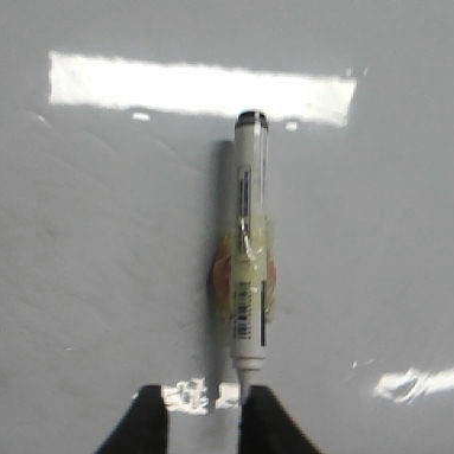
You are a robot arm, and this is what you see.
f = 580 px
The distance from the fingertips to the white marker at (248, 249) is 14.2 cm.
